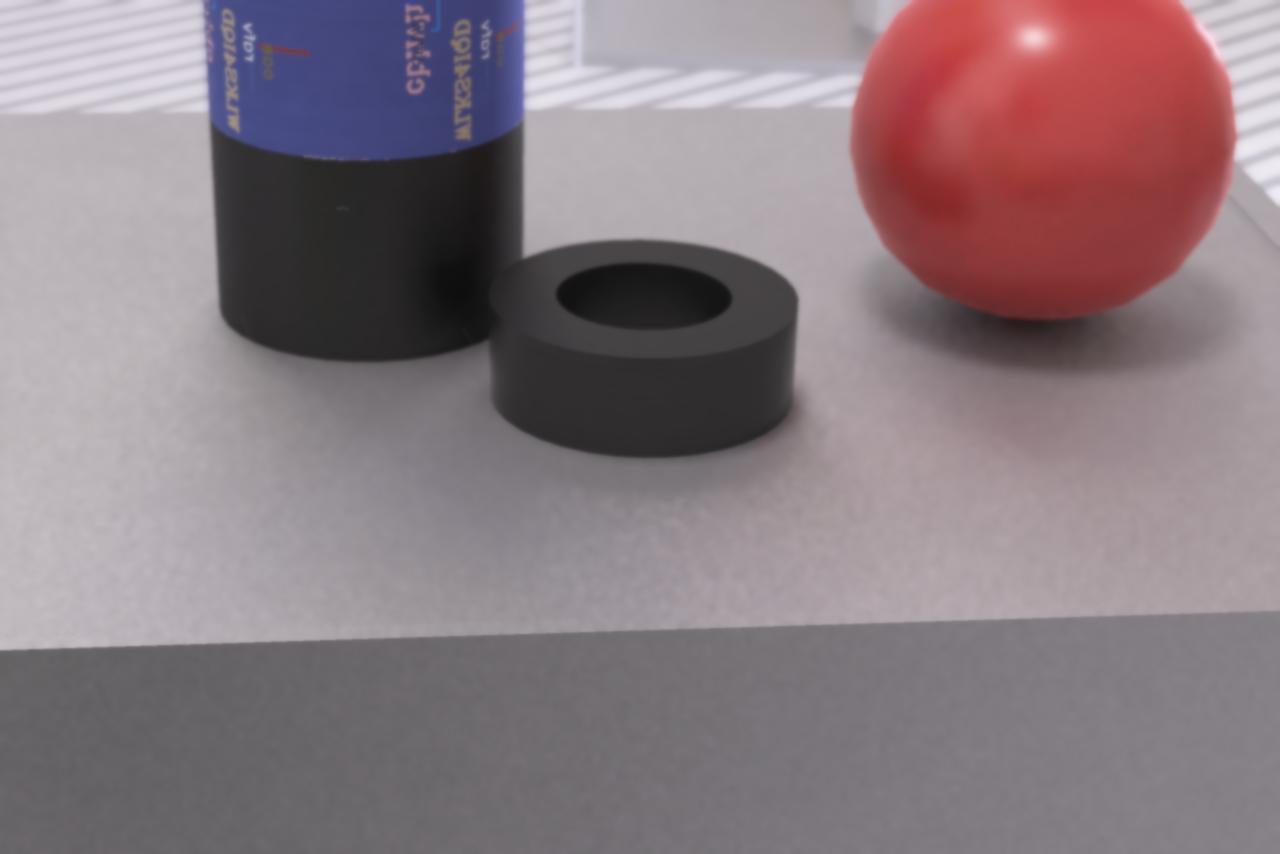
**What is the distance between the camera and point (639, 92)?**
2.349 meters

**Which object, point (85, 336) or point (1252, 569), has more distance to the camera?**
point (85, 336)

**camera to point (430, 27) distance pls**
0.432 meters

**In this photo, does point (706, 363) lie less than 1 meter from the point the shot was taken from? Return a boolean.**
true

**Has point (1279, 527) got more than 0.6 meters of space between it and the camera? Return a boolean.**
false

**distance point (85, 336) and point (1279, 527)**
0.223 meters

